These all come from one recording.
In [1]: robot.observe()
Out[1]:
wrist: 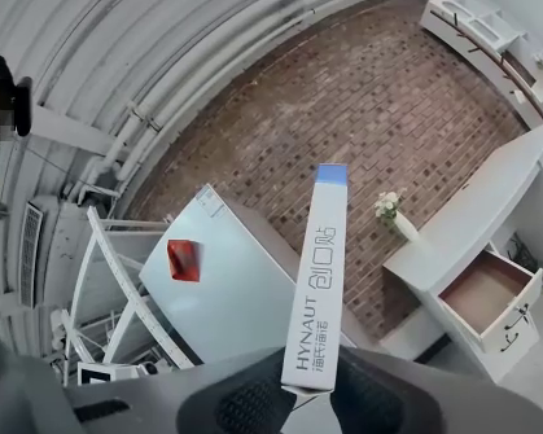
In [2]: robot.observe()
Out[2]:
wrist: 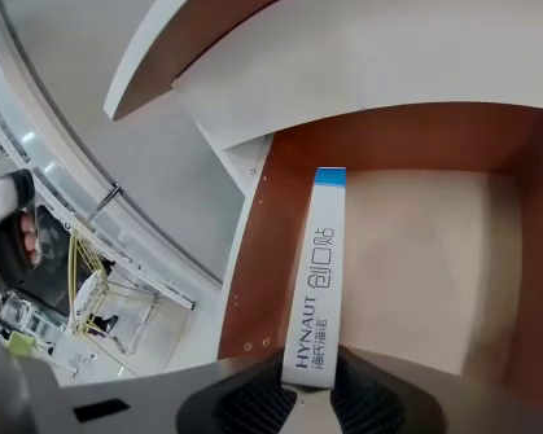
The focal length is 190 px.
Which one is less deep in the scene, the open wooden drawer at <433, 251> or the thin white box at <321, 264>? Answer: The thin white box
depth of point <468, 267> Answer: 0.13 m
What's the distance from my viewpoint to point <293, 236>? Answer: 0.28 m
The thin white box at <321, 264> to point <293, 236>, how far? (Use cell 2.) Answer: 0.18 m
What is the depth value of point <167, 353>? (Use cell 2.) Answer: 1.26 m
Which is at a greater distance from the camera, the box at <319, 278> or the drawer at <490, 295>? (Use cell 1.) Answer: The drawer
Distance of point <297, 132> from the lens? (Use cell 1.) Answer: 1.28 m
